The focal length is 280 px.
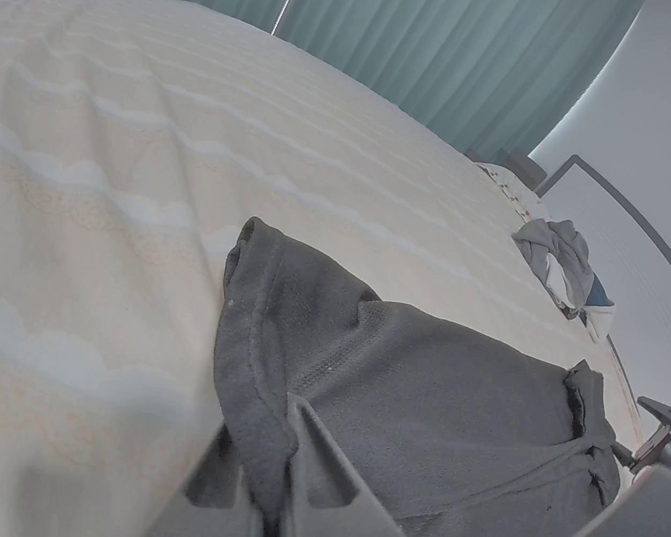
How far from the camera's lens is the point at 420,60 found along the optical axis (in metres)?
1.245

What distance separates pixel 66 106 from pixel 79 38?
0.179 metres

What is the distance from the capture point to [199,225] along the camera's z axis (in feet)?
0.392

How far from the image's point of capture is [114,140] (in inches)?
4.47

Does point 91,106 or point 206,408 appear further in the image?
point 91,106

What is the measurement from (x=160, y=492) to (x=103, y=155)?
15.2 cm

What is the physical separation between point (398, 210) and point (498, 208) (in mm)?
688

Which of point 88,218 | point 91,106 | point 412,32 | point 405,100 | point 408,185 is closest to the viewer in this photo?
point 88,218

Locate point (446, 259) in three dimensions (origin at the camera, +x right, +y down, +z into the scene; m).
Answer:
(0.108, -0.008, 0.270)

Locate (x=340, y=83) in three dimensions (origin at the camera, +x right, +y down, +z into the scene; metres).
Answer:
(0.033, -0.503, 0.682)

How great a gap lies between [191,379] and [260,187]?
4.83 inches

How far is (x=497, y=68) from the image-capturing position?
1258 millimetres

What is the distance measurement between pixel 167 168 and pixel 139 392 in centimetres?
11.6

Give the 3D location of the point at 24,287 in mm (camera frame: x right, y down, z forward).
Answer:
(-102, 8, 56)

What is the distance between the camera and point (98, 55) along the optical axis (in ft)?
0.494

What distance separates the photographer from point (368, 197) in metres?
0.251

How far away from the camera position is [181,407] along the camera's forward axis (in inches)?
2.87

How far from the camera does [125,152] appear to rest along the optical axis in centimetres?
11.4

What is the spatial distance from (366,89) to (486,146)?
1098 mm

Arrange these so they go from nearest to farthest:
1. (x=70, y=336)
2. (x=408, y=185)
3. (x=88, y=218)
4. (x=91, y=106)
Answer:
(x=70, y=336) < (x=88, y=218) < (x=91, y=106) < (x=408, y=185)

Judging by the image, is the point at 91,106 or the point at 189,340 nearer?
the point at 189,340

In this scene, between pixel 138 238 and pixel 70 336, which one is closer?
pixel 70 336

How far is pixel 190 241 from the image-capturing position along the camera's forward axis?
11.2 cm
